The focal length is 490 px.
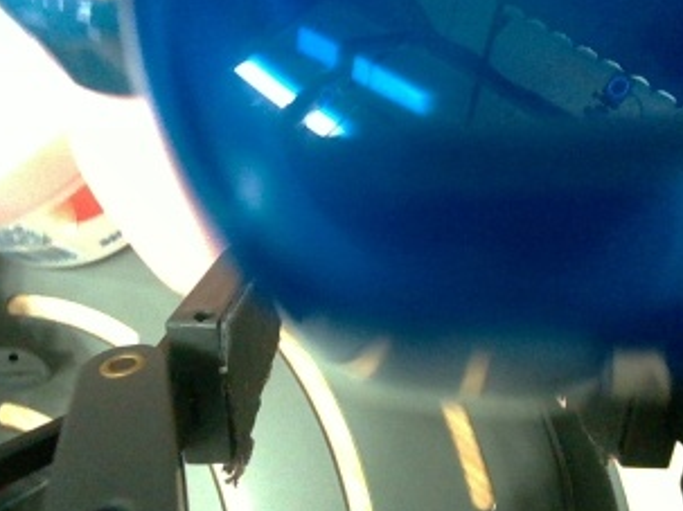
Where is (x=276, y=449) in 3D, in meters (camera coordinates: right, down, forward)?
(-0.022, 0.067, 0.169)

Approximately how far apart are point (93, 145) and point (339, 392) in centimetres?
11.4

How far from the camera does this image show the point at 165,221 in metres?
0.104

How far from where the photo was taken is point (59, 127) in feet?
0.430

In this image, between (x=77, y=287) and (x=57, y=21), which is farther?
(x=77, y=287)

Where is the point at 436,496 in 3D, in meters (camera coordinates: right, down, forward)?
(0.031, 0.080, 0.160)

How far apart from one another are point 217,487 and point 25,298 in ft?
0.344

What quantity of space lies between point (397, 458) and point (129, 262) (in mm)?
124

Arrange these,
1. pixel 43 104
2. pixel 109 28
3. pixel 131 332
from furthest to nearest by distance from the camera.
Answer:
1. pixel 131 332
2. pixel 43 104
3. pixel 109 28

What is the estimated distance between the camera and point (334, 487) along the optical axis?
0.164 m

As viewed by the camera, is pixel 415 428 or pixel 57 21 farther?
pixel 415 428

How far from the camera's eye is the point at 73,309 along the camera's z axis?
0.190m

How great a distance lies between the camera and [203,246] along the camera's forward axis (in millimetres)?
93

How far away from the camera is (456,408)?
168mm

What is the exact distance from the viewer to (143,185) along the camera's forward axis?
98 millimetres

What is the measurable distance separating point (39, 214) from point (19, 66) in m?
0.042

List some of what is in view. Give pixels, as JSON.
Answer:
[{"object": "blue-capped bottle", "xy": [469, 172]}]

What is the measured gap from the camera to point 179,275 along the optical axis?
0.105 m
